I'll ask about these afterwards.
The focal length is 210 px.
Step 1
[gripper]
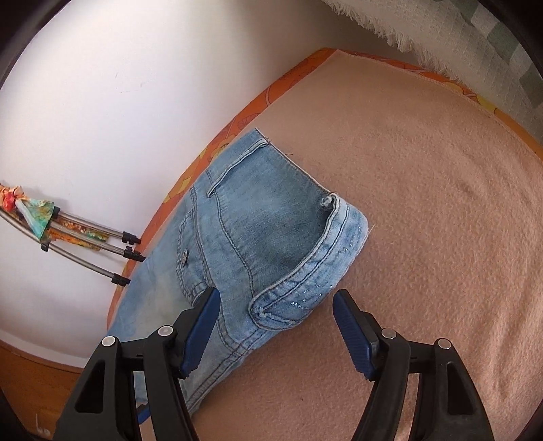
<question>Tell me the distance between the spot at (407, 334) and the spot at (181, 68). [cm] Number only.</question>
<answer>43.0</answer>
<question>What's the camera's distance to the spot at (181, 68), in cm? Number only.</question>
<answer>23.5</answer>
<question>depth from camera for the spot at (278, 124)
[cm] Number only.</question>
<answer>24.8</answer>
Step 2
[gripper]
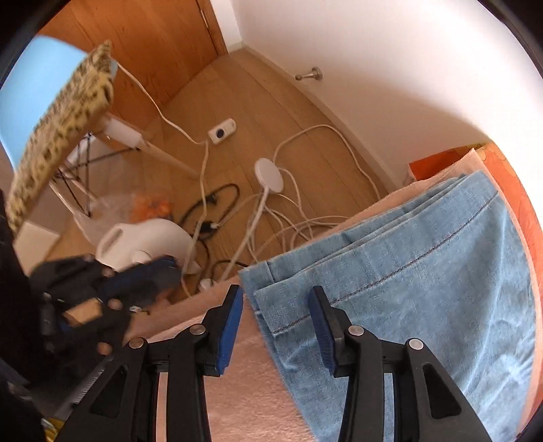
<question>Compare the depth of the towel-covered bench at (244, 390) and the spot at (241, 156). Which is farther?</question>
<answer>spot at (241, 156)</answer>
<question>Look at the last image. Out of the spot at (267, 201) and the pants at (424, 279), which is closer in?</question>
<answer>pants at (424, 279)</answer>
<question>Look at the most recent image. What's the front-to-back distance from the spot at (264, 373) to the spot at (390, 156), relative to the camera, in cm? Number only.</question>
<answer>32.0</answer>
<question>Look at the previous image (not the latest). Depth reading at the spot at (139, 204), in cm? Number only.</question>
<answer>39.9</answer>
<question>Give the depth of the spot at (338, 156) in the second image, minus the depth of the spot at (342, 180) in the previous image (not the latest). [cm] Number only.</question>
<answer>37.8</answer>
